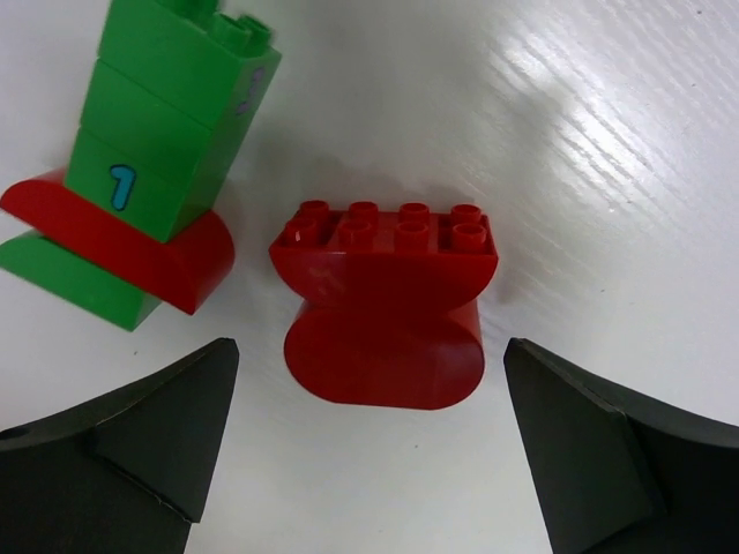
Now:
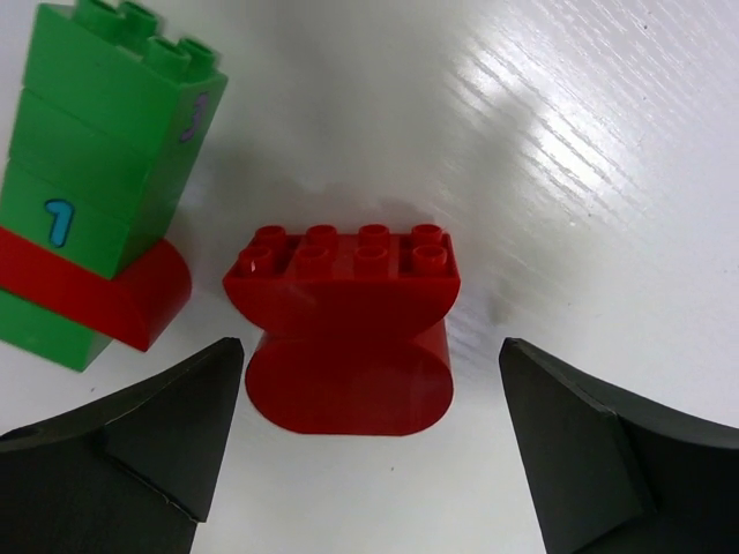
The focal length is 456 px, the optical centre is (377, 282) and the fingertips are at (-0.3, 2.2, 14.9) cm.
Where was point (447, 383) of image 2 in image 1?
[478, 360]
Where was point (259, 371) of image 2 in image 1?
[298, 338]
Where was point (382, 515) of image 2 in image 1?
[404, 489]
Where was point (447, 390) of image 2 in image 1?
[478, 367]
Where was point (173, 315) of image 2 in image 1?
[218, 283]
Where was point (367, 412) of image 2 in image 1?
[399, 384]
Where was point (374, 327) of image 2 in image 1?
[411, 301]
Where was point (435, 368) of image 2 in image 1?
[467, 344]
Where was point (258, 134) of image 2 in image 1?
[306, 112]
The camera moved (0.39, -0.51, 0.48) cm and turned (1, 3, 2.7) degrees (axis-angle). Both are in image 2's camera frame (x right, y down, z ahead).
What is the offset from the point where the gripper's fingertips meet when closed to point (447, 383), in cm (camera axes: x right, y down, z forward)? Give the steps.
In image 1: (478, 360)
Lens distortion: small
Corrected for the turn = (478, 360) rotated by (-1, -3, -2.7) degrees = (457, 363)
Disparity in y = 363 - 383 = -20 px
Pixels from centre = 363 - 282 = 81 px
Depth = (focal length · move down - pixels from centre · move ahead) / disparity = (456 · (-0.51) - 81 · 0.48) / (-20) = (-232.56 - 38.88) / (-20) = -271.44 / (-20) = 13.6 cm
Right of the camera = (x - centre x) · depth / focal length = (447 - 377) · 13.6 / 456 = 2.1 cm
Down from the camera = (y - centre y) · depth / focal length = (383 - 282) · 13.6 / 456 = 3.0 cm
Offset = (right, down, depth) - fingertips = (2.1, 3.0, 13.6) - (-0.3, 2.2, 14.9) = (2.4, 0.8, -1.3) cm
Between the fingers? maybe
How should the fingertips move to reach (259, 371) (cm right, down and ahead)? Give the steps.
In image 1: (298, 338)
Lens distortion: small
Corrected for the turn = (298, 338) rotated by (-1, -3, -2.7) degrees = (276, 351)
Disparity in y = 351 - 371 = -20 px
Pixels from centre = 351 - 282 = 69 px
Depth = (focal length · move down - pixels from centre · move ahead) / disparity = (456 · (-0.51) - 69 · 0.48) / (-20) = (-232.56 - 33.12) / (-20) = -265.68 / (-20) = 13.3 cm
Right of the camera = (x - centre x) · depth / focal length = (259 - 377) · 13.3 / 456 = -3.4 cm
Down from the camera = (y - centre y) · depth / focal length = (371 - 282) · 13.3 / 456 = 2.6 cm
Offset = (right, down, depth) - fingertips = (-3.4, 2.6, 13.3) - (-0.3, 2.2, 14.9) = (-3.1, 0.4, -1.6) cm
Between the fingers? maybe
